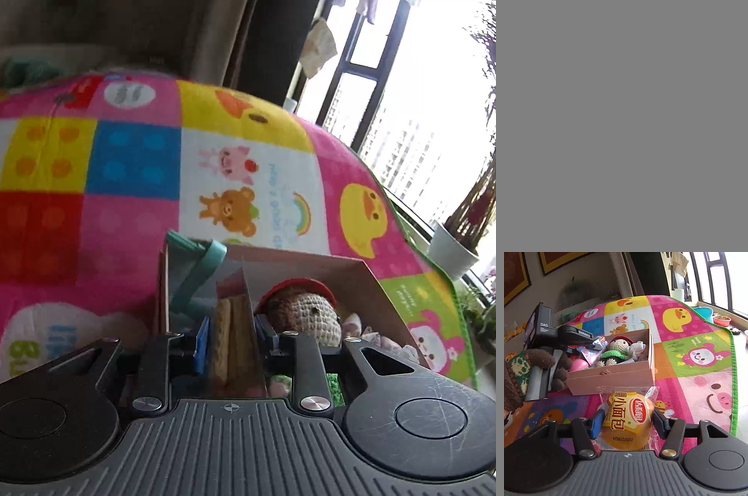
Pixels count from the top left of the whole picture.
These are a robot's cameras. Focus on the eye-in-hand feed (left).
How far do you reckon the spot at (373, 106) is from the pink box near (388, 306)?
2622 mm.
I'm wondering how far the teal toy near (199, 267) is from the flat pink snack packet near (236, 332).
81 mm.
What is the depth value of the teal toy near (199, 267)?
199 mm.
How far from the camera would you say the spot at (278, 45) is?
749 mm.
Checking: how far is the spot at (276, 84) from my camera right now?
854 mm.
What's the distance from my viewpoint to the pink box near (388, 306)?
236 mm.
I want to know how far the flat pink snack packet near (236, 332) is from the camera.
126 mm.
